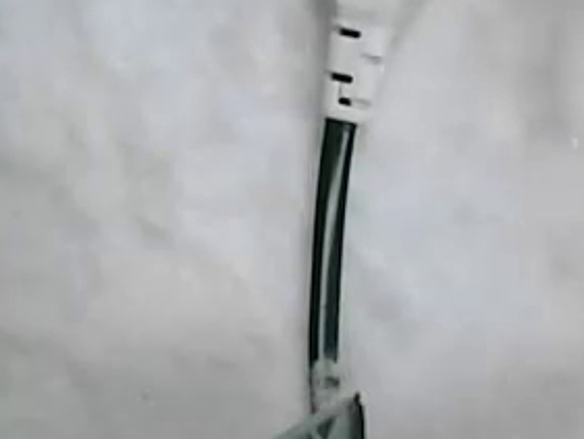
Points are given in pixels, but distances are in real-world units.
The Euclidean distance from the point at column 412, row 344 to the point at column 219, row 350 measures 1.3 in.
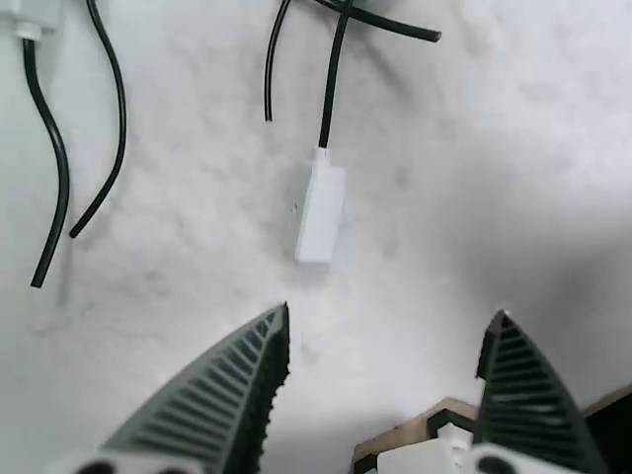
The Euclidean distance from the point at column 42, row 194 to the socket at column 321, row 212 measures 6.1 in.
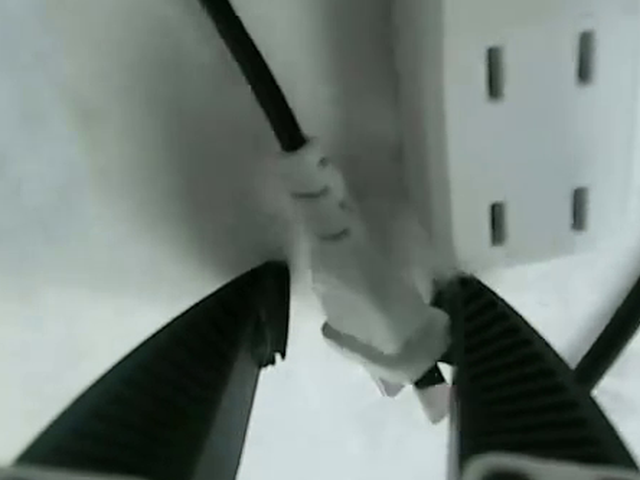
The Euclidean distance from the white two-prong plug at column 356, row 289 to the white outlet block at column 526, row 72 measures 1.8 in.
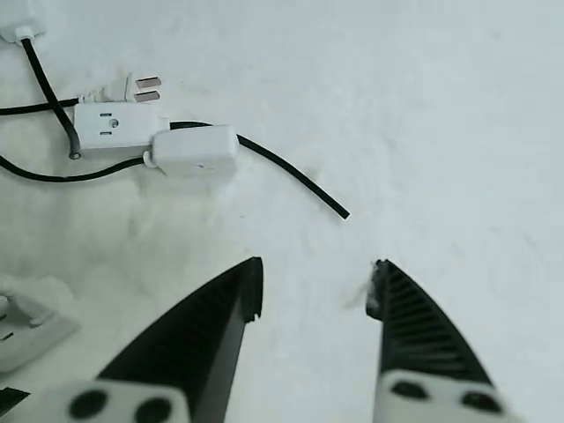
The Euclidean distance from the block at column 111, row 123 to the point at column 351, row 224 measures 6.0 in.
